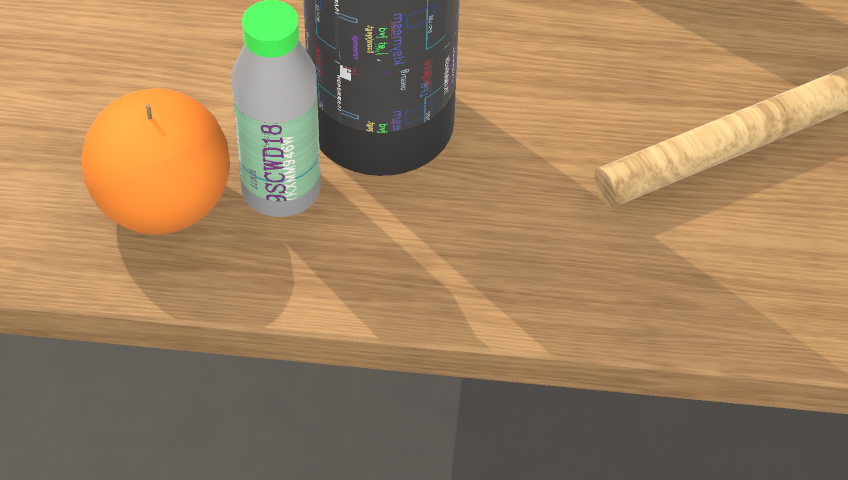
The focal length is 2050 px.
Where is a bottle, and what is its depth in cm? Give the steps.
Location: (276, 113)
Edge pixels: (234, 111), (317, 105)
Apparent size = √((317 - 234)² + (111 - 105)²) = 83 px
Physical size ≈ 4.6 cm
Depth = focal length × physical size / apparent size = 2050 × 4.6 / 83 = 113.6 cm
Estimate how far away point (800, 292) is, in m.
1.169
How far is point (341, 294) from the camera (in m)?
1.164
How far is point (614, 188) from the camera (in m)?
1.185
